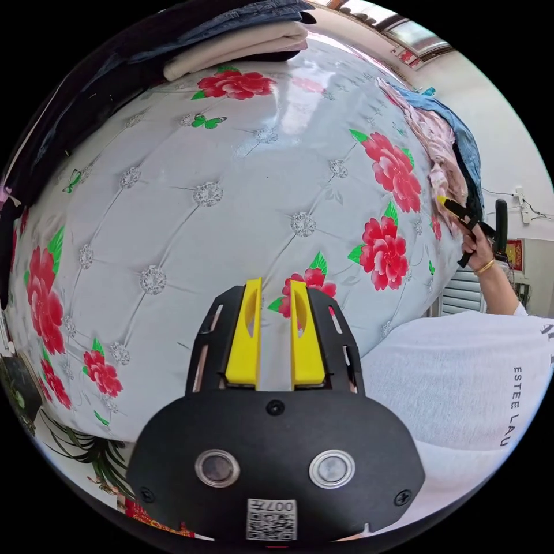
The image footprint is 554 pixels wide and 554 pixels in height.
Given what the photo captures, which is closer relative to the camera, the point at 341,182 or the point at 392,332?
the point at 341,182

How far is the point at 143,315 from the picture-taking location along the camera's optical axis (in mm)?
141

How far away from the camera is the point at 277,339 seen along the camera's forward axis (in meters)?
0.184

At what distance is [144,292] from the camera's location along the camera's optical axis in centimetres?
14.1

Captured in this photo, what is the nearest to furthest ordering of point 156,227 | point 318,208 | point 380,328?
point 156,227
point 318,208
point 380,328

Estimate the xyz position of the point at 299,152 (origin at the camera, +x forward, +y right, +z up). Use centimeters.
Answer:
(18.0, 2.9, 17.5)

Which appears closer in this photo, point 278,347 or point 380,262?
point 278,347

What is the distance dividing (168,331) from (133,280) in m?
0.069

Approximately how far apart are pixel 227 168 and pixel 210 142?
2.02 inches

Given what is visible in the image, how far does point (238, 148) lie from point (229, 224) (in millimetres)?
106

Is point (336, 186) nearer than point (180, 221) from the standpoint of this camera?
No

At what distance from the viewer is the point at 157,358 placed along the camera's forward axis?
14.5cm

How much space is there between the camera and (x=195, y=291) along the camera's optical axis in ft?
0.518

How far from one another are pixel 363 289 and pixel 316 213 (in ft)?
0.412

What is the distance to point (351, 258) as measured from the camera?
0.208 m

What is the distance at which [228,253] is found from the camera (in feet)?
0.544

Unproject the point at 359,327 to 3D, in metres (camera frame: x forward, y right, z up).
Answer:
(0.214, 0.118, -0.068)

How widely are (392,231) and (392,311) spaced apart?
0.135 metres

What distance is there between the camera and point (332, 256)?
199 millimetres

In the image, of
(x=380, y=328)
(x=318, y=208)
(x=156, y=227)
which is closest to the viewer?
(x=156, y=227)

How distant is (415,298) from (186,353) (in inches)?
15.36

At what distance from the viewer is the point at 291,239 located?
184mm

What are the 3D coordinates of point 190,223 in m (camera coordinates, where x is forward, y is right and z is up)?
(0.152, -0.094, 0.062)
